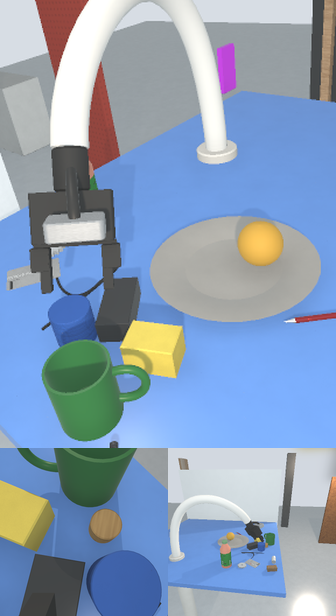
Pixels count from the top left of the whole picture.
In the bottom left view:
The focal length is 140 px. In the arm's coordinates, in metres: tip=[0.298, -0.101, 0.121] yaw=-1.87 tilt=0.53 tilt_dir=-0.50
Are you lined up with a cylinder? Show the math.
Cylinder: at (124, 584)
Spot straight below the gripper: (104, 596)
Offset right in the picture ~ 0.014 m
Offset up in the picture ~ 0.008 m
Picture right, in the arm's axes = (cos(yaw), sin(yaw)) = (cos(-1.87), sin(-1.87)) = (-0.295, -0.956)
Picture up, in the arm's axes = (-sin(yaw), cos(yaw)) = (0.956, -0.295)
Move = offset right * picture right + offset up * picture up = 0.014 * (-0.295, -0.956) + 0.008 * (0.956, -0.295) = (0.004, -0.016) m
Target = tip + move = (0.298, -0.101) + (0.004, -0.016) = (0.302, -0.117) m
Distance to move = sqrt(0.004**2 + (-0.016)**2) = 0.016 m
Lined up (within 0.02 m)? 0.016 < 0.02, so yes
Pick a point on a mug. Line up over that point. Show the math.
Mug: at (86, 472)
Spot straight below the gripper: (104, 596)
Offset right in the picture ~ -0.016 m
Offset up in the picture ~ 0.092 m
Picture right, in the arm's axes = (cos(yaw), sin(yaw)) = (cos(-1.87), sin(-1.87)) = (-0.295, -0.956)
Picture up, in the arm's axes = (-sin(yaw), cos(yaw)) = (0.956, -0.295)
Move = offset right * picture right + offset up * picture up = -0.016 * (-0.295, -0.956) + 0.092 * (0.956, -0.295) = (0.093, -0.012) m
Target = tip + move = (0.298, -0.101) + (0.093, -0.012) = (0.391, -0.113) m
Distance to move = sqrt(0.093**2 + (-0.012)**2) = 0.094 m
Lined up before moving (within 0.02 m)? 0.094 >= 0.02, so no
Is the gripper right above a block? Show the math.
Block: at (56, 582)
Spot straight below the gripper: (104, 596)
Offset right in the picture ~ -0.037 m
Offset up in the picture ~ 0.009 m
Picture right, in the arm's axes = (cos(yaw), sin(yaw)) = (cos(-1.87), sin(-1.87)) = (-0.295, -0.956)
Picture up, in the arm's axes = (-sin(yaw), cos(yaw)) = (0.956, -0.295)
Move = offset right * picture right + offset up * picture up = -0.037 * (-0.295, -0.956) + 0.009 * (0.956, -0.295) = (0.020, 0.033) m
Target = tip + move = (0.298, -0.101) + (0.020, 0.033) = (0.318, -0.068) m
Distance to move = sqrt(0.020**2 + 0.033**2) = 0.039 m
Lined up (within 0.02 m)? 0.039 >= 0.02, so no
